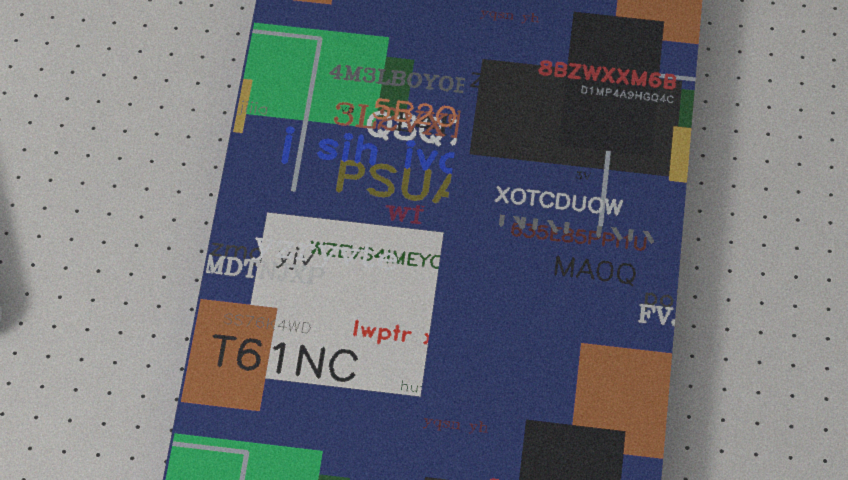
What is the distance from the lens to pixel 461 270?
69.7 cm

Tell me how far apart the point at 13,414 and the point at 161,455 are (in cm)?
4.4

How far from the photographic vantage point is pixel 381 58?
733 mm

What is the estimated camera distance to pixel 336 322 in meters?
0.689

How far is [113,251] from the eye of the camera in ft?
2.332

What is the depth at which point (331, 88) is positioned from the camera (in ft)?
2.386

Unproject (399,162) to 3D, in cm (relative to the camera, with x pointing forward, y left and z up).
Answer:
(71.5, 0.7, 2.3)

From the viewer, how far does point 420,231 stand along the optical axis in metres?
0.703

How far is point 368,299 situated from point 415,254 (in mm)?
20

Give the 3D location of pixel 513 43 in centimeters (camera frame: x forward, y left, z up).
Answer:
(73.6, -2.7, 6.0)

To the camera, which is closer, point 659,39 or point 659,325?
point 659,325

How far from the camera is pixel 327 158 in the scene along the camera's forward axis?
2.346 feet

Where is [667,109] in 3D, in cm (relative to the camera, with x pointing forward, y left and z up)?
(72.4, -7.3, 3.9)

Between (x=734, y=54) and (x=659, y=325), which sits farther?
(x=734, y=54)

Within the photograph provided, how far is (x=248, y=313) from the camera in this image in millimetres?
690

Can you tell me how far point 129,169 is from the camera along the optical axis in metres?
0.724

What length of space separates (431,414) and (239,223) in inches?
3.25

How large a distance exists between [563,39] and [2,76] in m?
0.171

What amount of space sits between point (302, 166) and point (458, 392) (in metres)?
0.086

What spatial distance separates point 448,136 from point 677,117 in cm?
6.9
